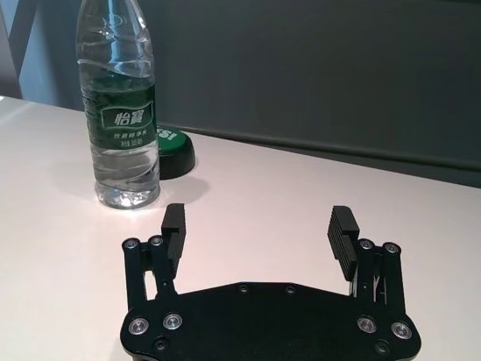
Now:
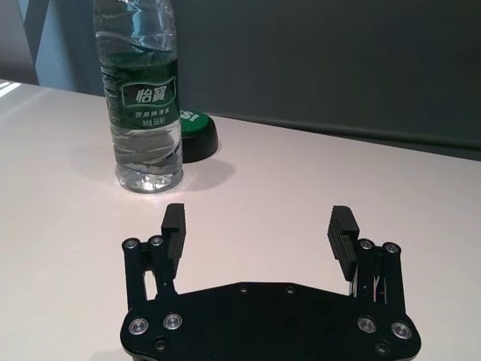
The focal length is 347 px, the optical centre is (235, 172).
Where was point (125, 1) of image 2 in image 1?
[106, 33]
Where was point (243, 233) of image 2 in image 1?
[214, 248]
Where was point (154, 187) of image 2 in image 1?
[132, 204]
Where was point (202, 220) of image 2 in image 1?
hidden
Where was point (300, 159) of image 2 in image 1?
[273, 177]
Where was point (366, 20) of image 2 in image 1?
[341, 44]
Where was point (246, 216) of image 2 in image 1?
[218, 232]
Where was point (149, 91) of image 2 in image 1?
[127, 114]
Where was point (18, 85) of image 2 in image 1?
[1, 98]
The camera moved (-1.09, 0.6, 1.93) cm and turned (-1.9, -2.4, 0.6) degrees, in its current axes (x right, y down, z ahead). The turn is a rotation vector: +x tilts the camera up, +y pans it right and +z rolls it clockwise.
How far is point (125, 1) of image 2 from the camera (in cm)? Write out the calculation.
Match in image 1: (106, 33)
Lens distortion: small
Without the rotation = (106, 33) rotated by (1.9, 2.4, -0.6) degrees = (119, 23)
Disparity in y = 23 - 1 = 22 px
Pixels from centre = 23 - 172 = -149 px
Depth = (focal length * move down - pixels from centre * move ahead) / disparity = (347 * 0.6 - (-149) * 1.93) / 22 = (208.2 - (-287.57)) / 22 = 495.77 / 22 = 22.5 cm
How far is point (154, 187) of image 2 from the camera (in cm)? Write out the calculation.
Match in image 1: (132, 204)
Lens distortion: small
Without the rotation = (132, 204) rotated by (1.9, 2.4, -0.6) degrees = (148, 193)
Disparity in x = 148 - 154 = -6 px, too small to triangulate
Depth by eye: about 30.6 cm
